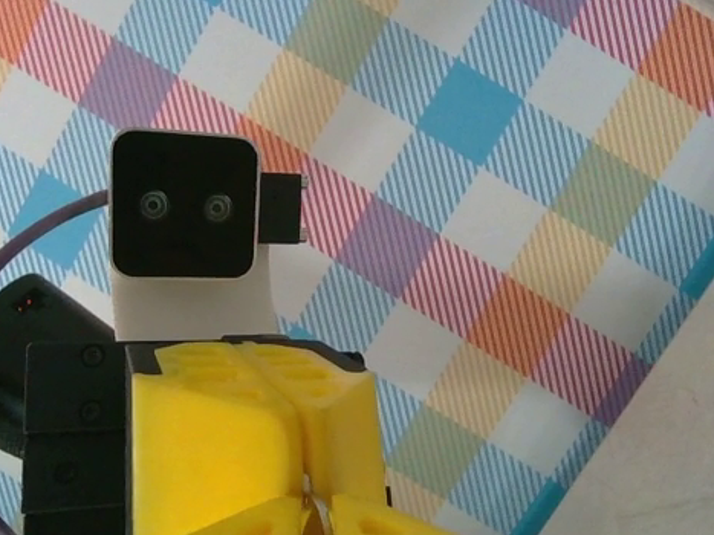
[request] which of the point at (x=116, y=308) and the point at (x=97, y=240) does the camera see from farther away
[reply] The point at (x=97, y=240) is deeper.
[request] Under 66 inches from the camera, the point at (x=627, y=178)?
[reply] Yes.
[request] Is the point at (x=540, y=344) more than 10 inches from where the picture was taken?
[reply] Yes.
